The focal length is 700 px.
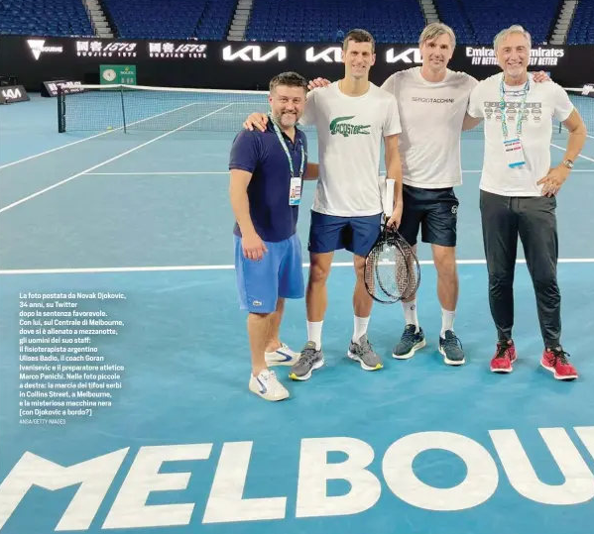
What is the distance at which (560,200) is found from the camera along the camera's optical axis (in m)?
9.26

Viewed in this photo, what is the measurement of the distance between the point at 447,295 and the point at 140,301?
2.46m

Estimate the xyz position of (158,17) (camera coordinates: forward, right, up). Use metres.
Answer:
(33.08, -6.56, 11.81)

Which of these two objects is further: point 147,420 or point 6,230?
point 6,230

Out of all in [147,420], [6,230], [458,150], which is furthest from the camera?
[6,230]

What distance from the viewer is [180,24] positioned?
32.4 metres

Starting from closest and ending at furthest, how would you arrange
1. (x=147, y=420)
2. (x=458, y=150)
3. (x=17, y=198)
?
(x=147, y=420), (x=458, y=150), (x=17, y=198)

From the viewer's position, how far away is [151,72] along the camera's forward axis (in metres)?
28.7

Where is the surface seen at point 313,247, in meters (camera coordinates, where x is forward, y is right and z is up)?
(4.56, 0.11, 0.13)

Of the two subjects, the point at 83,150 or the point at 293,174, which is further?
the point at 83,150

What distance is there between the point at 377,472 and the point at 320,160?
6.69ft

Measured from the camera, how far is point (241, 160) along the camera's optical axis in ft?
12.8

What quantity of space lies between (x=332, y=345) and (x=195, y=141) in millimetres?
10879

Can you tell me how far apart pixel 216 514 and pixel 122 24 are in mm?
32938

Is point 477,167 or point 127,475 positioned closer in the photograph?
point 127,475

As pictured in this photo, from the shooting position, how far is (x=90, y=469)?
346 centimetres

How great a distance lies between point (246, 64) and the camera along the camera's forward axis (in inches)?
1107

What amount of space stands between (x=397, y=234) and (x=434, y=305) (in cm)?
148

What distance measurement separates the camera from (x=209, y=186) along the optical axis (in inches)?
402

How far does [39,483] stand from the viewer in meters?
3.35

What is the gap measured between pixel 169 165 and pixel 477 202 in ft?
17.6

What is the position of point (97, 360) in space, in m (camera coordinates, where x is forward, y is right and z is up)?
(4.68, -1.33, -0.62)

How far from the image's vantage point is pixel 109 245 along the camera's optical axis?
7240 mm
